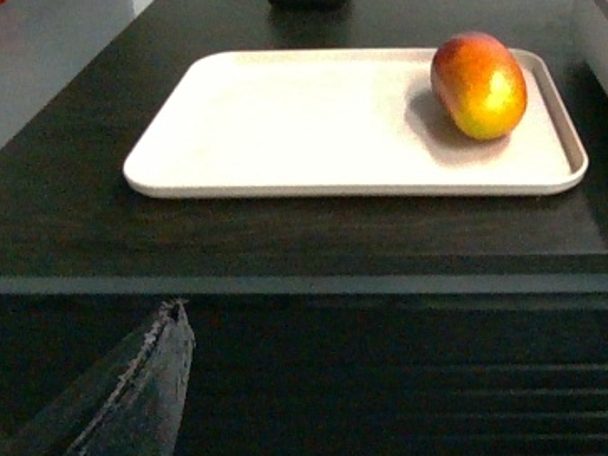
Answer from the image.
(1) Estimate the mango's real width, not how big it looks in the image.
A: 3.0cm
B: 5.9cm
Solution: B: 5.9cm
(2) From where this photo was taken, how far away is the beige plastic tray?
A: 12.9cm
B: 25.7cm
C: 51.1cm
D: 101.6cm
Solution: C: 51.1cm
